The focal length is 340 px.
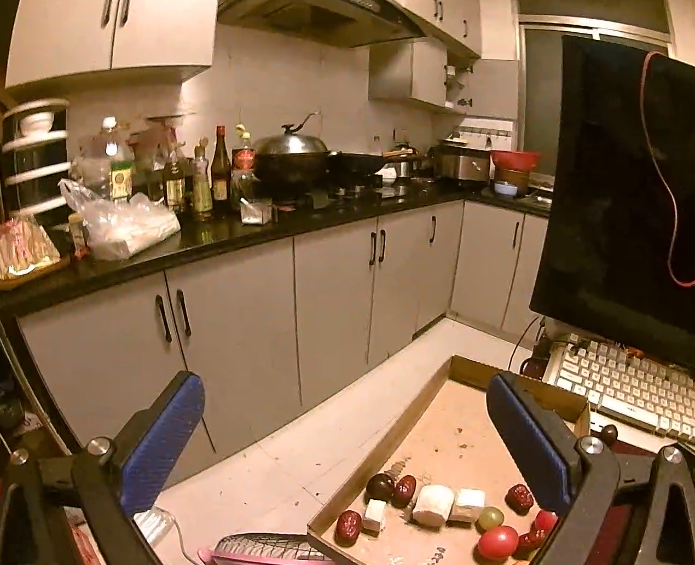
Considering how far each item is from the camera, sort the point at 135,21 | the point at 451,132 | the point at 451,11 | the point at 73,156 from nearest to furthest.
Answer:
the point at 135,21
the point at 73,156
the point at 451,11
the point at 451,132

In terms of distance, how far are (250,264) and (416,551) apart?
29.69 inches

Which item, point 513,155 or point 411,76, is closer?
point 411,76

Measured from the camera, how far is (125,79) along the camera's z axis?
2.299 feet

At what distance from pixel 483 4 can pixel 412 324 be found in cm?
211.3

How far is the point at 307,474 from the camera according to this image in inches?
38.16

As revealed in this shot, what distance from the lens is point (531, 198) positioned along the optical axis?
1583mm

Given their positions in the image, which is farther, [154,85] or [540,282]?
[154,85]

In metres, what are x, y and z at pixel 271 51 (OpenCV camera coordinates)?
(-0.320, -0.965, 1.149)

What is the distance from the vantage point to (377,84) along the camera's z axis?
1555mm

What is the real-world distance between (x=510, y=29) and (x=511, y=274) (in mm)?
1567

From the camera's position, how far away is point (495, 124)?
1.835 m

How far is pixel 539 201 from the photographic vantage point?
156.1cm

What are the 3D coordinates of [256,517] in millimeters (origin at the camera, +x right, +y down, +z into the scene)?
(-268, 698, 800)

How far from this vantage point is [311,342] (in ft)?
3.641

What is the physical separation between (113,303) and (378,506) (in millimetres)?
653

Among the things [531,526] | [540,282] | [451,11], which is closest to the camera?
[531,526]

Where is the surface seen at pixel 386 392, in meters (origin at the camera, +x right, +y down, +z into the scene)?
(0.163, 0.459, 1.349)

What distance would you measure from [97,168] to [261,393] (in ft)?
2.716

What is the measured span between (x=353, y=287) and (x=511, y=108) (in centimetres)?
159.3

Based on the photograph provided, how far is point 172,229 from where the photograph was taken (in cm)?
76.8

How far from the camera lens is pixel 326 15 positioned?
973 millimetres

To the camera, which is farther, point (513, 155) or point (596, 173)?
point (513, 155)
